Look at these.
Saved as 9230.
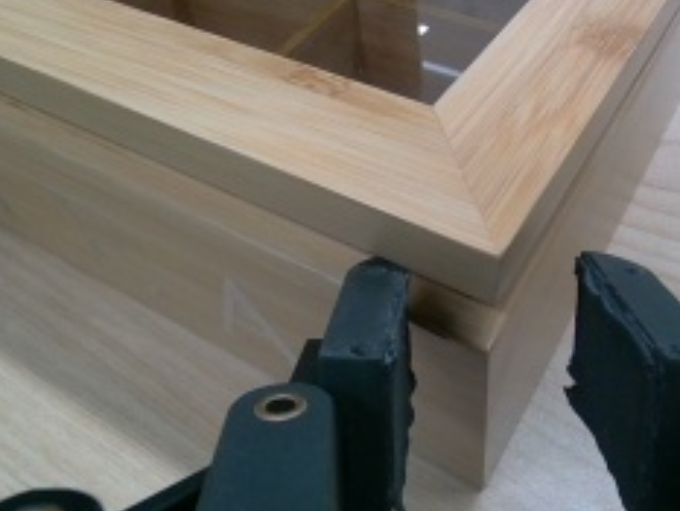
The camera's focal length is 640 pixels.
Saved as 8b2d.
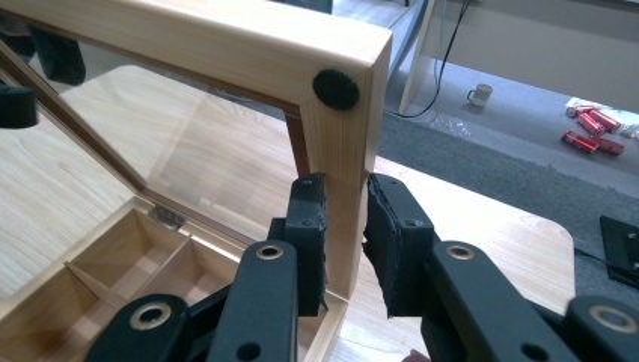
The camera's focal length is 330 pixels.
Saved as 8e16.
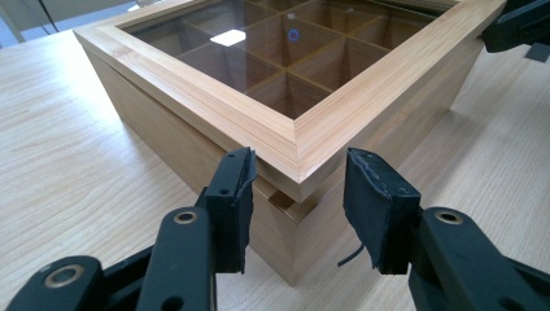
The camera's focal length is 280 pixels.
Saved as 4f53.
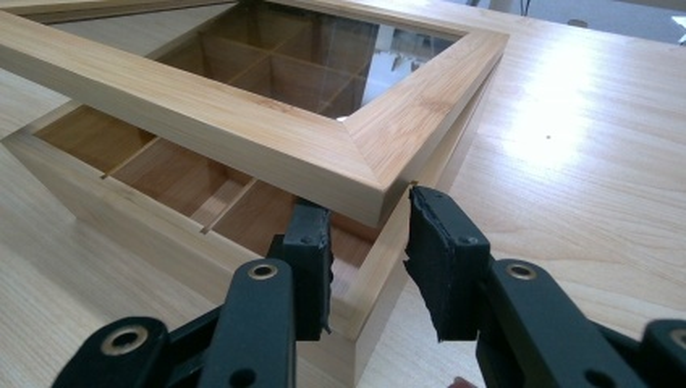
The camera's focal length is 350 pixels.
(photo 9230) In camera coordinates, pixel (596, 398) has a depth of 8.2 cm.
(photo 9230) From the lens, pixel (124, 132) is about 11.8 cm away.
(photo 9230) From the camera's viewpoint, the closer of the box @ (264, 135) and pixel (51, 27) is the box @ (264, 135).
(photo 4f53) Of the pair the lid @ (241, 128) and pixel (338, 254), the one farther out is pixel (338, 254).
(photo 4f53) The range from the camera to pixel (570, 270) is 21.8 cm.
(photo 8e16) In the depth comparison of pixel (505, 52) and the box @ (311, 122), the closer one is the box @ (311, 122).
